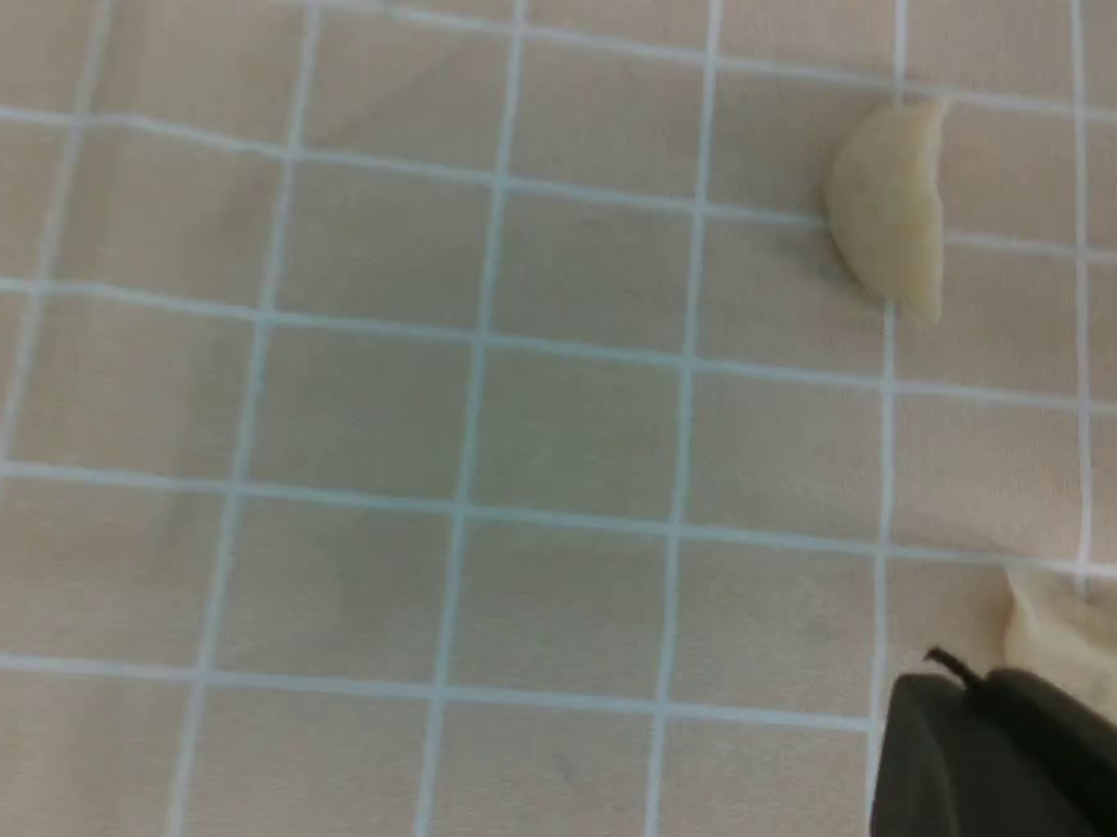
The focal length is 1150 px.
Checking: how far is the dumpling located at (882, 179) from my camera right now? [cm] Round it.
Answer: 28cm
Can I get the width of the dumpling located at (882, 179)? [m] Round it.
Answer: 0.03m
